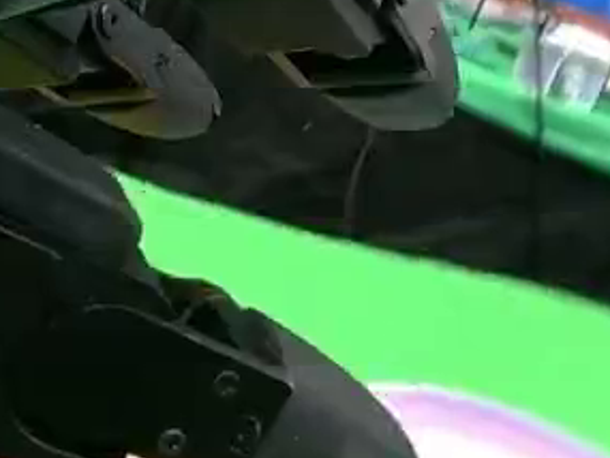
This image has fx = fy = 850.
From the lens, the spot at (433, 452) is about 34 centimeters away.
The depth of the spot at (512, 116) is 92 centimeters.
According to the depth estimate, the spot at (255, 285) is 45 centimeters from the camera.
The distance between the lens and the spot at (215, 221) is 51 centimeters.
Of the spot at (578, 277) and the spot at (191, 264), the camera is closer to the spot at (191, 264).
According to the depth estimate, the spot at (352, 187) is 93 centimeters from the camera.
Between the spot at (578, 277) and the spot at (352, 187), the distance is 30 centimeters.
